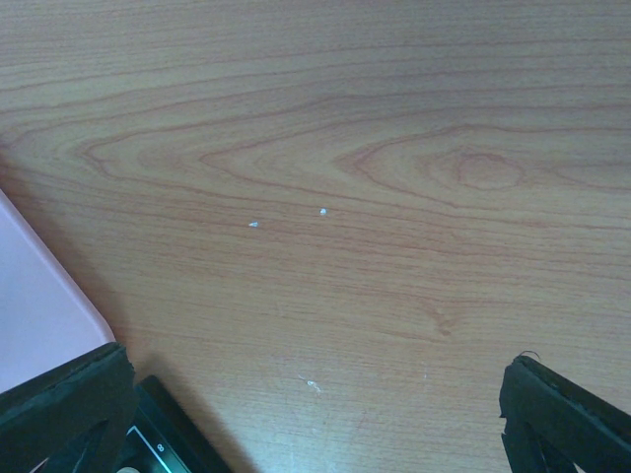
Determine whether the pink tray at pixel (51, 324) is within 30 cm of the end-effector fingertips. Yes or no?
Answer: Yes.
